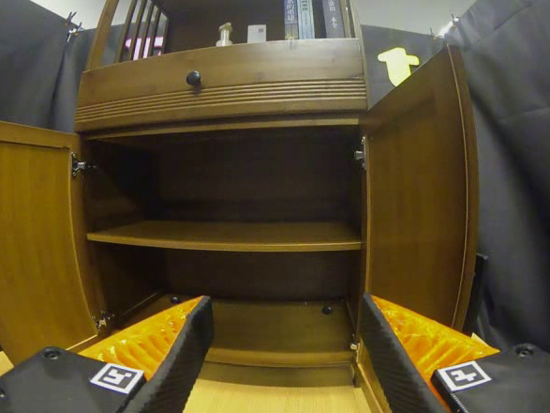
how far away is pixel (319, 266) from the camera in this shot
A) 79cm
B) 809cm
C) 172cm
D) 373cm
A
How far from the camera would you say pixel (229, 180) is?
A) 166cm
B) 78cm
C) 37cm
B
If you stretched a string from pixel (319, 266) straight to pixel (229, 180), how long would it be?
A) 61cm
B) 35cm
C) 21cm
B
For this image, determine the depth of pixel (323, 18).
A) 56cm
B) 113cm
A
